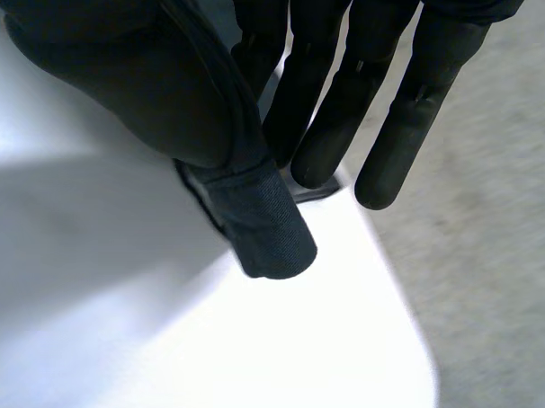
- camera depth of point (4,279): 15 centimetres
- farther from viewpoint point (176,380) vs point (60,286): point (176,380)
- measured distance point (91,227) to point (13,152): 5 centimetres
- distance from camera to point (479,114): 52 centimetres
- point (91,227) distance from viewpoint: 19 centimetres
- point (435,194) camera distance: 56 centimetres
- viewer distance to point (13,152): 17 centimetres
